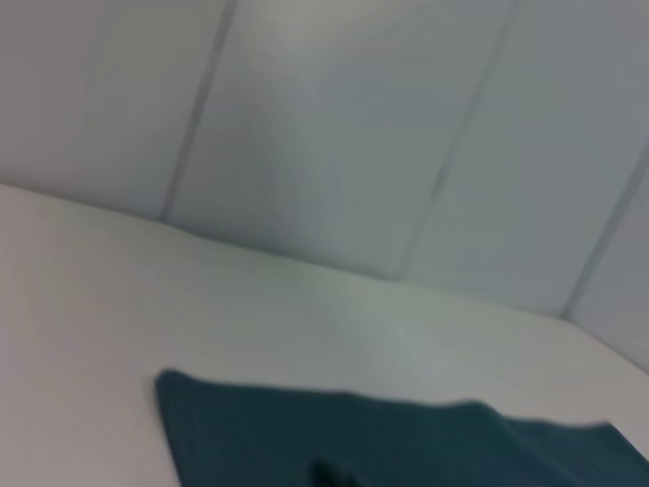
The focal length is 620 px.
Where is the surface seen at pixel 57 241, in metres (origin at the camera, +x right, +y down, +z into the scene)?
(-0.283, -0.007, 0.677)

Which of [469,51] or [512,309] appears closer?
[469,51]

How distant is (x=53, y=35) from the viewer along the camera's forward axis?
2.469 feet

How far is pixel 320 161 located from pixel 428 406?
43.8 centimetres

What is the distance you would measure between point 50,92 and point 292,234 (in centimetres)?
37.8

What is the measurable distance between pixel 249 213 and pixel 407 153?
0.259 m

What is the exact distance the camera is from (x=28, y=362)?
0.447 metres

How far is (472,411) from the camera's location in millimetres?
603

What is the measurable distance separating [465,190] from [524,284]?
23.3 cm

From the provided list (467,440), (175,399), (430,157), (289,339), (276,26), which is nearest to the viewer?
(175,399)

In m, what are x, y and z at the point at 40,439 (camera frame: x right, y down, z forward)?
(-0.167, 0.116, 0.376)

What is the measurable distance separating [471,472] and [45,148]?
0.635 metres

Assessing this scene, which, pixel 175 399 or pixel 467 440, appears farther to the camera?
pixel 467 440

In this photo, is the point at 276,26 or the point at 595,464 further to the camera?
the point at 276,26

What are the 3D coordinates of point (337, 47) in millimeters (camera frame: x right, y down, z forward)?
(26, -279, 862)

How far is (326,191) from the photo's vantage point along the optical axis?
3.057 ft

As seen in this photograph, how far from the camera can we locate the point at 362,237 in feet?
3.198

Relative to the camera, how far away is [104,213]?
822 mm

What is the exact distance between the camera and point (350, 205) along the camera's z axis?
95.1 cm

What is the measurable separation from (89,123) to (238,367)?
433 millimetres

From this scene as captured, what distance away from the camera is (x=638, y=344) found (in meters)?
1.044

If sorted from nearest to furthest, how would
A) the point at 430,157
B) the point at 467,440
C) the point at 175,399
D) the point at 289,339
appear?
the point at 175,399 → the point at 467,440 → the point at 289,339 → the point at 430,157

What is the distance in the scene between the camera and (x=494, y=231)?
3.448ft
